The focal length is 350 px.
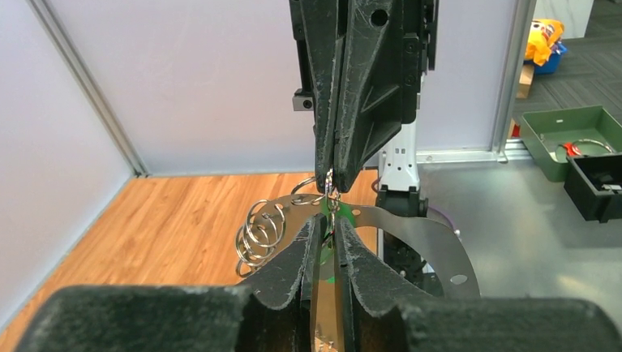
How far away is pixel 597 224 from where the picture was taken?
25.06 inches

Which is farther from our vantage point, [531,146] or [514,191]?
[531,146]

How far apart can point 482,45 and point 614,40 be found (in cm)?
353.1

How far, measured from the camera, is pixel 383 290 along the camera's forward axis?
0.07 metres

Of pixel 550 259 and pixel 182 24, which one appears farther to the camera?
pixel 182 24

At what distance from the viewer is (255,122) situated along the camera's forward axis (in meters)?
0.93

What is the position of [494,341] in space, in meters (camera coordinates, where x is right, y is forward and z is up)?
(0.017, 0.030, -0.015)

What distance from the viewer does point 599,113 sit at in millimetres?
819

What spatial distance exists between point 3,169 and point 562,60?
3.73 m

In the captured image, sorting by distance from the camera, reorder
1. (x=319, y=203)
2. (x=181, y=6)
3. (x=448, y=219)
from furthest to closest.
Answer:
(x=181, y=6)
(x=448, y=219)
(x=319, y=203)

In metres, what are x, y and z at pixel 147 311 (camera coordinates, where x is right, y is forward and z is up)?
(-0.015, 0.033, -0.013)

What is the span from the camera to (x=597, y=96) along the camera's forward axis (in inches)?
95.49

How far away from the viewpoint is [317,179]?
0.489 feet

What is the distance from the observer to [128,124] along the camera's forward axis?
3.281 feet

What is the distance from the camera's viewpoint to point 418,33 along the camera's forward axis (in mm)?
188

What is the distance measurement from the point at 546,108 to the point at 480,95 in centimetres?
210.0

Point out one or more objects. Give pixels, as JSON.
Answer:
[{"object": "green tag", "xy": [343, 214]}, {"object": "hoop", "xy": [434, 237]}]

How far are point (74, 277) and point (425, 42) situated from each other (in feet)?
2.82
